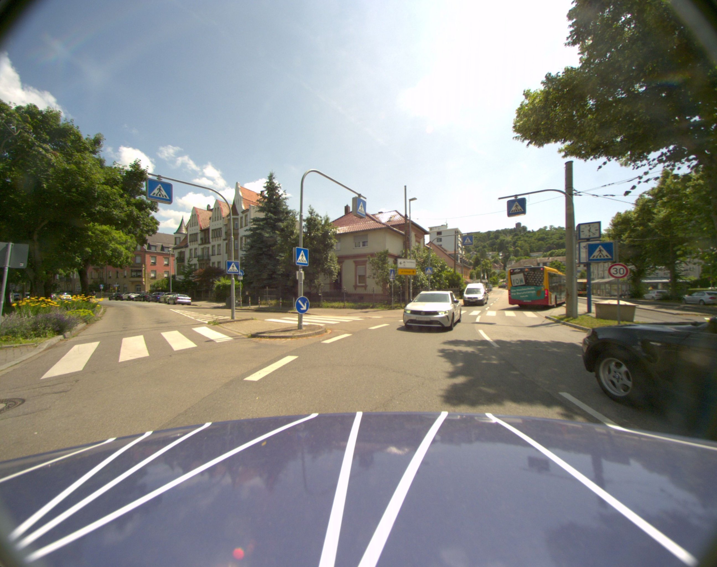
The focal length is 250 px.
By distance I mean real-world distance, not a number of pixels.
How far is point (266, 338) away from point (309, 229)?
14.7m

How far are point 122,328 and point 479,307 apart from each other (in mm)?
24394

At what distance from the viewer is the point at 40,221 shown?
13.3 meters

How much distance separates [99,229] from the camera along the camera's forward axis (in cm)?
1866

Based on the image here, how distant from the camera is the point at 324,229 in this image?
20917 millimetres

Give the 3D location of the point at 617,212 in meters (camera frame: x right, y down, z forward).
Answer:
(39.44, -11.28, 38.50)

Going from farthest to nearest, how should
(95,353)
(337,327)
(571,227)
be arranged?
1. (571,227)
2. (337,327)
3. (95,353)

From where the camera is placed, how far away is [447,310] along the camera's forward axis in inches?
370

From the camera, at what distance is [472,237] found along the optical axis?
66.8ft

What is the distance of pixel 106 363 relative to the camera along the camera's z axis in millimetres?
5960

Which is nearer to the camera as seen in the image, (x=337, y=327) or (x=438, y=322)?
(x=438, y=322)

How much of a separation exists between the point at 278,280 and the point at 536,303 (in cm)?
2316

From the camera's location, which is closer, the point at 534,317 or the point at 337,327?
the point at 337,327

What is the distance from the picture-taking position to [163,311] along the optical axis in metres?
20.2

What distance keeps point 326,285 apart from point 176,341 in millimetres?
19863

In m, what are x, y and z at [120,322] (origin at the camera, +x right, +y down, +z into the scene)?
(-13.14, 1.96, 13.83)

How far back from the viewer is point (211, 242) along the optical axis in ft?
159

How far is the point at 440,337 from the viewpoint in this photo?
8452 millimetres

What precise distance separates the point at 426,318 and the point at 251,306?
809 inches

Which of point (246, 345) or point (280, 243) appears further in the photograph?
point (280, 243)

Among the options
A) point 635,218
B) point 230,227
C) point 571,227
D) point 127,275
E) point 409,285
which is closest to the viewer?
point 571,227

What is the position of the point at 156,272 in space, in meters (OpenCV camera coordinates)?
(-51.65, -3.42, 64.06)

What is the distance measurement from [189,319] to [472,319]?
16.1 meters
